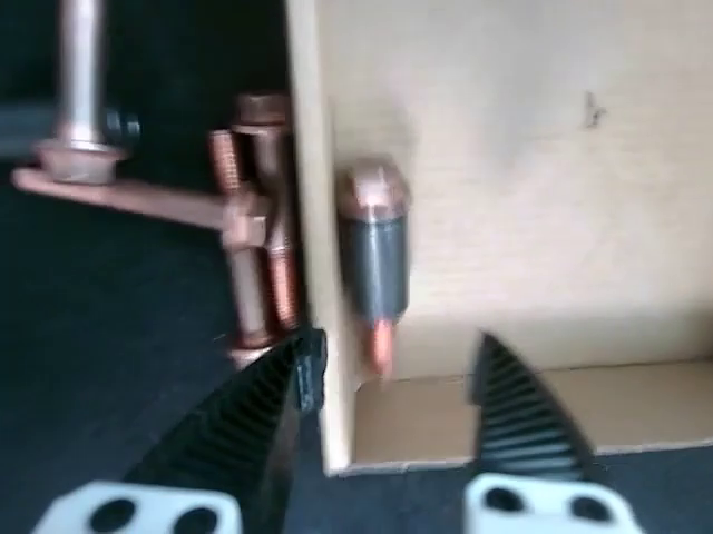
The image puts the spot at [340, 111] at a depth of 0.163 m.
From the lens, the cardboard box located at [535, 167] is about 0.176 m away.
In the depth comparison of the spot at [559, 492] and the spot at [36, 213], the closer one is the spot at [559, 492].
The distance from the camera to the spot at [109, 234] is 0.172 m.
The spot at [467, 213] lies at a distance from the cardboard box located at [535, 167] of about 0.028 m.
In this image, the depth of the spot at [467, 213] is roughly 0.179 m.
